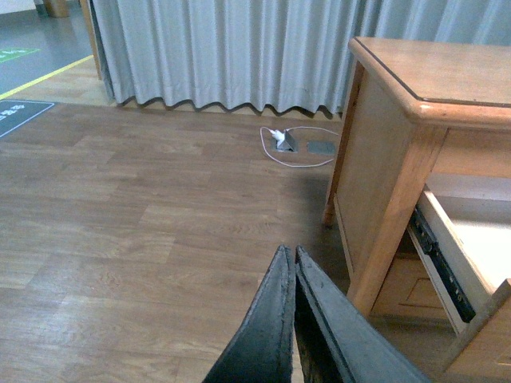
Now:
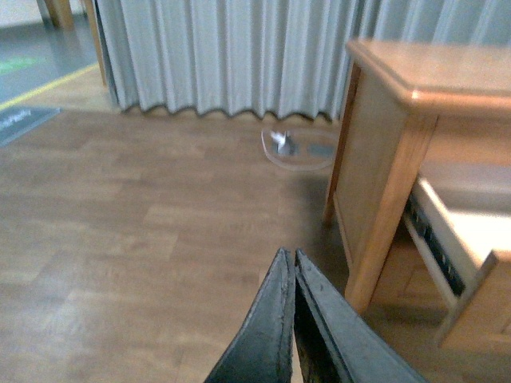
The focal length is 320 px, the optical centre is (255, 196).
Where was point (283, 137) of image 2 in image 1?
[283, 133]
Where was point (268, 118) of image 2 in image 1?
[267, 112]
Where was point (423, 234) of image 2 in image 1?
[429, 250]
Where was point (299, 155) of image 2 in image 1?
[299, 151]
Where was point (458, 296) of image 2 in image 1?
[467, 322]
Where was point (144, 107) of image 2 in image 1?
[140, 101]
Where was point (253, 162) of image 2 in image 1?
[252, 159]
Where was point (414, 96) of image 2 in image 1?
[424, 107]
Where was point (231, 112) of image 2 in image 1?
[229, 106]
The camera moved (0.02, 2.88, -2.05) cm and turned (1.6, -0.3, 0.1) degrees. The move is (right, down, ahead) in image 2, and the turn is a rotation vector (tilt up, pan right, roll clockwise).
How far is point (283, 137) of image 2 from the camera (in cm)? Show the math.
Match in image 1: (283, 133)
Lens distortion: small
Corrected for the turn = (283, 133) rotated by (-1.6, 0.3, -0.1) degrees = (284, 142)
Shift in y = 142 - 137 = 5 px, too small to triangulate
Depth by eye ≈ 149.5 cm
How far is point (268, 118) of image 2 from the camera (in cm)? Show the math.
Match in image 1: (267, 112)
Lens distortion: small
Corrected for the turn = (267, 112) rotated by (-1.6, 0.3, -0.1) degrees = (268, 121)
Shift in y = 121 - 118 = 3 px, too small to triangulate
Depth by eye ≈ 176.2 cm
